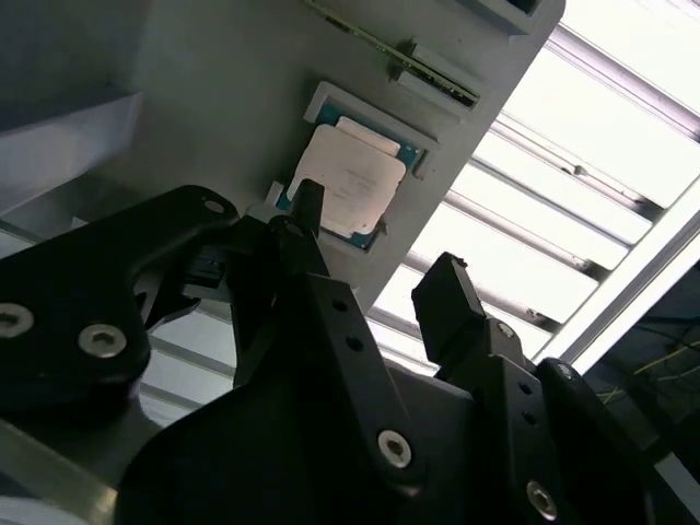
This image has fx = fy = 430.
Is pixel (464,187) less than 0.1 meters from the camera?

No

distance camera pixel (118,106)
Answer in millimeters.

175 millimeters

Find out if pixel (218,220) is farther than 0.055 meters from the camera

Yes

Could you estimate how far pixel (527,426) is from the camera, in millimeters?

80 millimeters

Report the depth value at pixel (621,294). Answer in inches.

9.4 inches

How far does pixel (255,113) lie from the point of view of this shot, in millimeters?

190 millimeters

